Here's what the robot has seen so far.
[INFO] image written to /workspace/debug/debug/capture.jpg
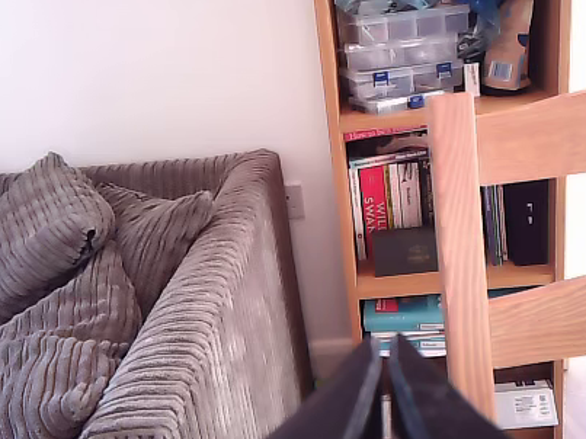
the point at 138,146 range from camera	1.5 meters
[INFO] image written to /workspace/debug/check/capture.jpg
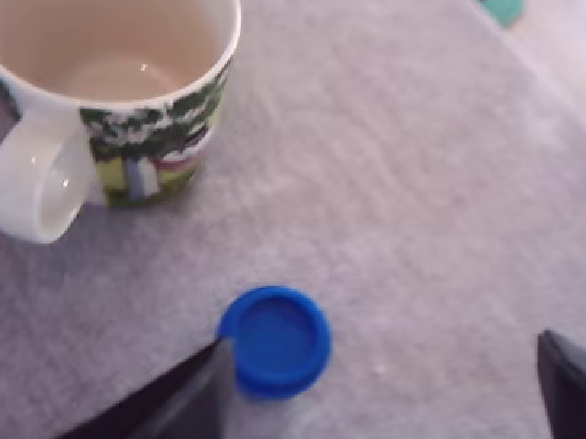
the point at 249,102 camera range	0.3 meters
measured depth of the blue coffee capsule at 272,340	0.2 meters
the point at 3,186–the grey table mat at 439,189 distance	0.2 meters
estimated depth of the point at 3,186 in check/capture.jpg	0.2 meters
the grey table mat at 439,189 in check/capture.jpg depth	0.3 meters
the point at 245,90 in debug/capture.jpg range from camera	1.4 meters
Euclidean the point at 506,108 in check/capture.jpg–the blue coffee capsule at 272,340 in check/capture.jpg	0.2 meters
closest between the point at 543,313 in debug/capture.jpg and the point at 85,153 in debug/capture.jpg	the point at 543,313 in debug/capture.jpg
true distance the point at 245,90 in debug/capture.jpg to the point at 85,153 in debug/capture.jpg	0.4 meters
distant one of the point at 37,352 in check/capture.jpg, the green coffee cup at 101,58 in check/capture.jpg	the green coffee cup at 101,58 in check/capture.jpg
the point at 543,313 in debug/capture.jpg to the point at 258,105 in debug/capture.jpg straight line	1.0 meters
